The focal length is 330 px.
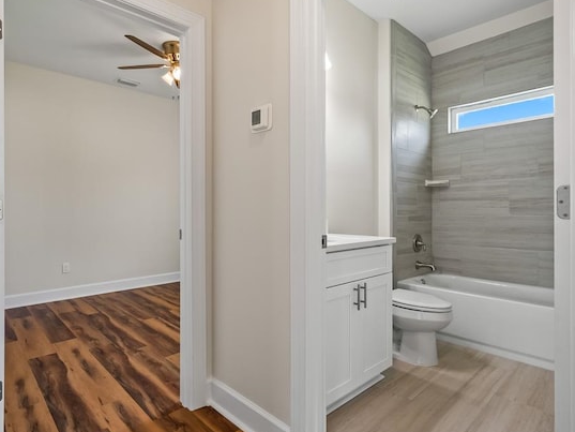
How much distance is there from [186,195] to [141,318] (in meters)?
2.07

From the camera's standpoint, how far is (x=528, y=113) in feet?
9.76

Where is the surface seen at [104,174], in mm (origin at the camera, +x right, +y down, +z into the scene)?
(-2361, -545, 4179)

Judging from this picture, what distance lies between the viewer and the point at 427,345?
240 centimetres

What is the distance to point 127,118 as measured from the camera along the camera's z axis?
14.3 ft

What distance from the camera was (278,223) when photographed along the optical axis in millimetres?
1480

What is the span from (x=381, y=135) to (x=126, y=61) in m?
2.86

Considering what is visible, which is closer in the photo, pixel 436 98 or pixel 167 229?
pixel 436 98

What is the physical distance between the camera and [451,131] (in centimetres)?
341

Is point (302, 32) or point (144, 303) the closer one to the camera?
point (302, 32)

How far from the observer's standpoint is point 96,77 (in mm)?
3953

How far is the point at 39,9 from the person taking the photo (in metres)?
2.54

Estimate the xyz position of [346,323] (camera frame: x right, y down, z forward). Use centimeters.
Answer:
(33, 59, 183)

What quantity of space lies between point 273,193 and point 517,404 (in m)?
1.85

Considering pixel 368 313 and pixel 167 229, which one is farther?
pixel 167 229

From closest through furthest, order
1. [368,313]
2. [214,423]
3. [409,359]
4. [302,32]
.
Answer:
[302,32]
[214,423]
[368,313]
[409,359]

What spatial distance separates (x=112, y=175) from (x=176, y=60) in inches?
78.1

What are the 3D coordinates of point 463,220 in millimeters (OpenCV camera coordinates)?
(1775, 38, 3306)

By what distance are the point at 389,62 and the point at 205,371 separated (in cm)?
287

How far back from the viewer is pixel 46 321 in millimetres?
3177

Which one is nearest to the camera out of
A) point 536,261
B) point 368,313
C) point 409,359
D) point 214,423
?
point 214,423

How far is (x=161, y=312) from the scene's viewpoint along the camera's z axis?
346cm

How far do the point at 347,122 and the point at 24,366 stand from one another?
2.99m
